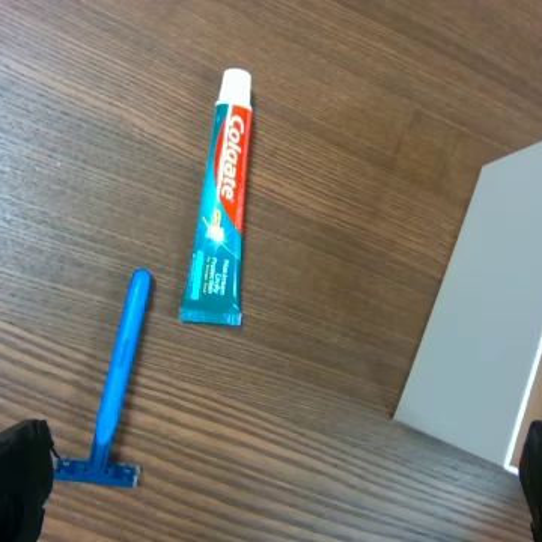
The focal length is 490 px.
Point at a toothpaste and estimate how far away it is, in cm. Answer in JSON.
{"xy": [210, 300], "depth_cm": 27.0}
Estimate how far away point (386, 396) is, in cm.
30.6
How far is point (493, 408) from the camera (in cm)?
22.6
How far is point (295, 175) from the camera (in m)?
0.301
